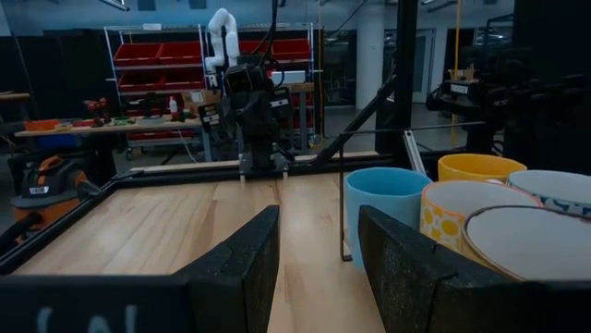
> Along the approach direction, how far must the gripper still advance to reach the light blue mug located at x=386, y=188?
I'd say 219 millimeters.
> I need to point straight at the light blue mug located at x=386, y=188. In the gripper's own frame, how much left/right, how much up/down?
It's 91 millimeters right and 82 millimeters down.
